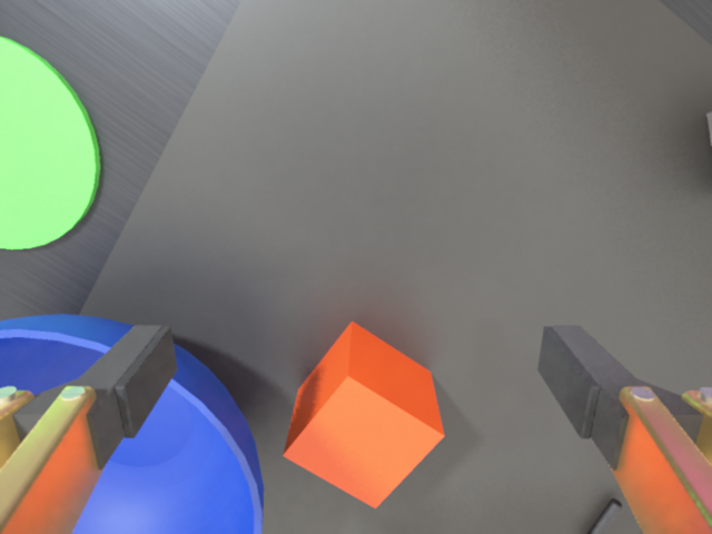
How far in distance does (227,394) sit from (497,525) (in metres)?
0.17

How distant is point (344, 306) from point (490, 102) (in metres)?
0.11

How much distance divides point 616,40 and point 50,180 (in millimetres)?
237

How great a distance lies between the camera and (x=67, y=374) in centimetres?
24.0

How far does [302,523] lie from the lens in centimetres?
27.6

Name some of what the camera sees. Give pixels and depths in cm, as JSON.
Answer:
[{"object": "block", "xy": [364, 417], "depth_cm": 19.4}, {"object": "bowl", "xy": [169, 448], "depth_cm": 25.6}]

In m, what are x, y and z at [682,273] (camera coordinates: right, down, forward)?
(0.146, 0.003, 0.219)

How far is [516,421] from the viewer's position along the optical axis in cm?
24.9

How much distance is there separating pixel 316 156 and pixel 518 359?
0.444ft

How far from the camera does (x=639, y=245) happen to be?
0.22m

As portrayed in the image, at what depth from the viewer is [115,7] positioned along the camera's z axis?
0.19 metres

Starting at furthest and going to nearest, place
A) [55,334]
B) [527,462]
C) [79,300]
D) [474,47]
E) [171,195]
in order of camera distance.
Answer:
[527,462] > [79,300] > [171,195] > [474,47] > [55,334]

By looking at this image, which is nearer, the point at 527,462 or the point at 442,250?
the point at 442,250

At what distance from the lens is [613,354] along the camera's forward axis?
0.23 metres

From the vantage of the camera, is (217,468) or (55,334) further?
(217,468)

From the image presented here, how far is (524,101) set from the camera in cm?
19.6

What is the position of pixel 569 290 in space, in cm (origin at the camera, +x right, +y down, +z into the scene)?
(9.7, 1.1, 22.4)

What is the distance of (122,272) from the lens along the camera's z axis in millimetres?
226
